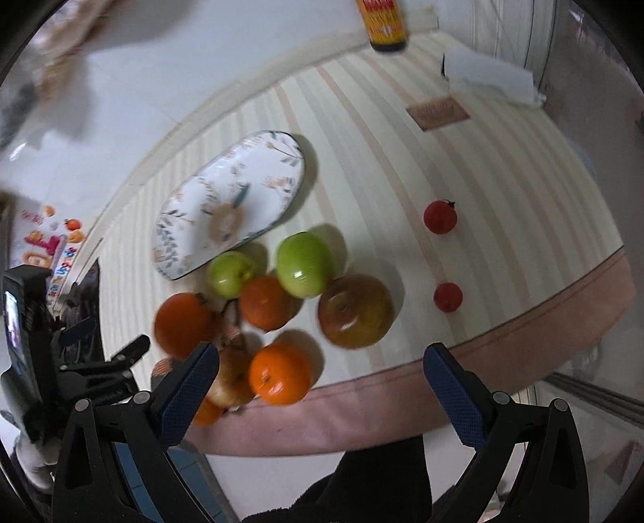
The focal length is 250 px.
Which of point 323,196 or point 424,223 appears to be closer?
point 424,223

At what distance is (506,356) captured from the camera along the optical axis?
17.8 centimetres

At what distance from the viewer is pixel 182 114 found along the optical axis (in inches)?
13.64

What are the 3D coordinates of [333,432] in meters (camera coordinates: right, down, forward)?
(0.013, 0.166, 0.222)

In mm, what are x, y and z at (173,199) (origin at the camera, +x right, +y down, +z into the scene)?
(-240, -120, 342)

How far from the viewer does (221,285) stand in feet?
0.795

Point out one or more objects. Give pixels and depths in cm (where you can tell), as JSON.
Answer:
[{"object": "sauce bottle", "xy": [384, 24]}, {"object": "brownish apple", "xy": [355, 311], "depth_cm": 18.7}, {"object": "pear", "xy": [231, 378], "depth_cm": 21.9}, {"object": "oval patterned plate", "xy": [233, 200], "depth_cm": 31.2}]

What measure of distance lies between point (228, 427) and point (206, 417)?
0.167 ft

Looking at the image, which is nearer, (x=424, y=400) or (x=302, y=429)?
(x=424, y=400)

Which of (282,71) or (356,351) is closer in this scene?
(356,351)

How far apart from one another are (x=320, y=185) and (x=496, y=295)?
0.224 m

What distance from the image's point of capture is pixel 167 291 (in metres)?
0.345

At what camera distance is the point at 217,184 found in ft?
1.070

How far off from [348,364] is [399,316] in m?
0.068

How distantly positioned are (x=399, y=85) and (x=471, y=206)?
21.0 centimetres

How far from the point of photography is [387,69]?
27.8cm

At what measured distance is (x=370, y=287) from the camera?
19.4cm

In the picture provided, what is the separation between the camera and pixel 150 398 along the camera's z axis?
0.064 m
